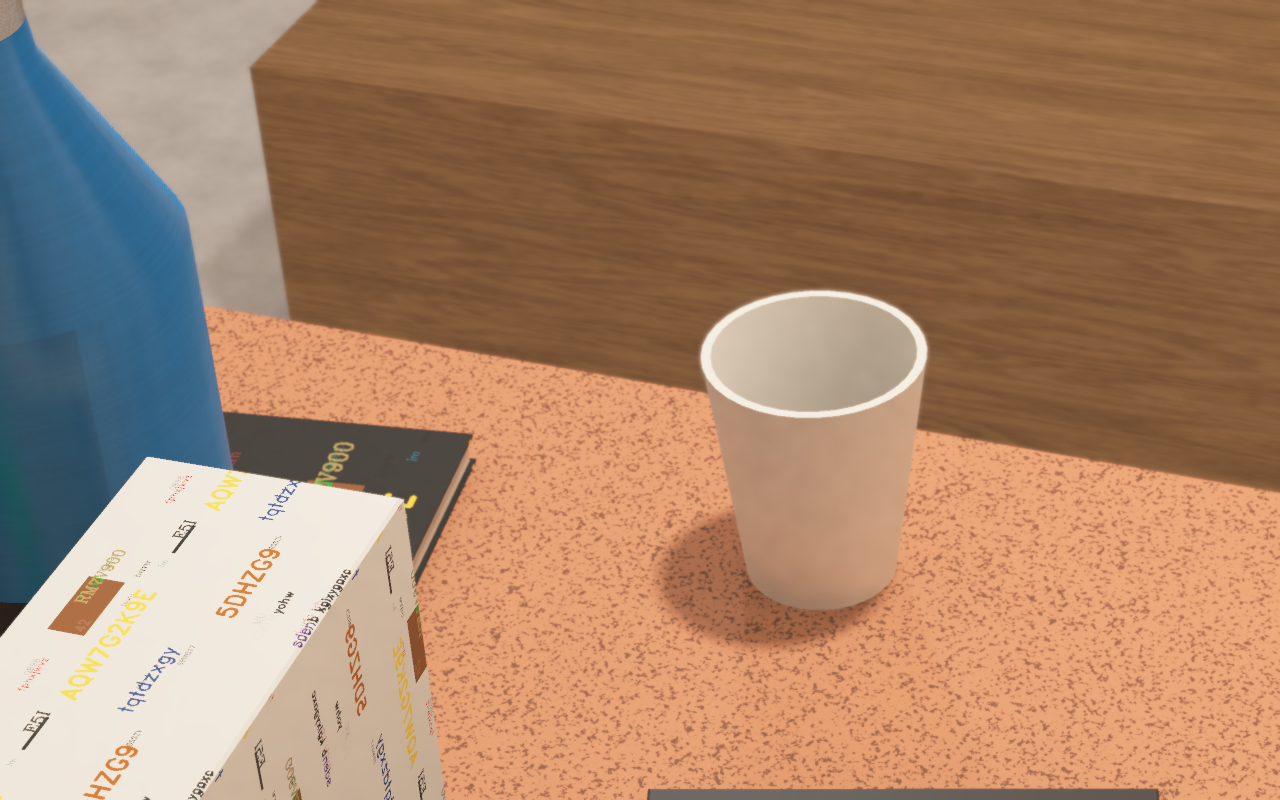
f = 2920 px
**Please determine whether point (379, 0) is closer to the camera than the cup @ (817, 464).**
No

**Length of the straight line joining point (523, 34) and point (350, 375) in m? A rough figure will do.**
1.1 metres

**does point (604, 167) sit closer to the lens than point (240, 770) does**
No

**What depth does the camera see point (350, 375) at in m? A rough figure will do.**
1.1 metres

